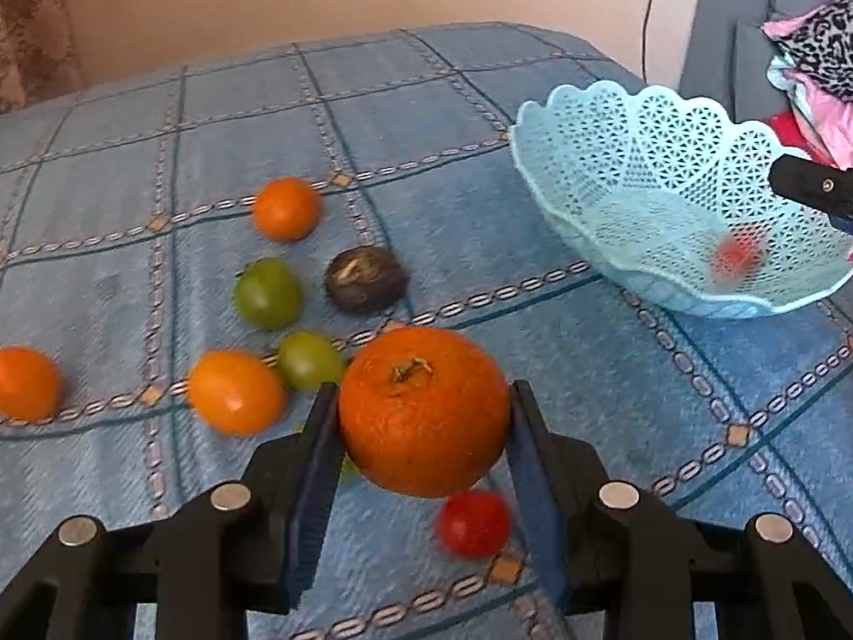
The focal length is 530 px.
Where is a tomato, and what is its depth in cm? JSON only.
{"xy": [474, 521], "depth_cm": 17.2}
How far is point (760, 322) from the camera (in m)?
0.253
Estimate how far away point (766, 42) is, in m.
1.164
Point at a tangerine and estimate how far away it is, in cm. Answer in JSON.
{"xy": [422, 393], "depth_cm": 10.0}
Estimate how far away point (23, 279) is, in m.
0.264
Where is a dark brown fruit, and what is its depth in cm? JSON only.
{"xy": [366, 278], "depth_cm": 25.9}
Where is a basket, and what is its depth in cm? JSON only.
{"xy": [651, 176], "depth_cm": 34.5}
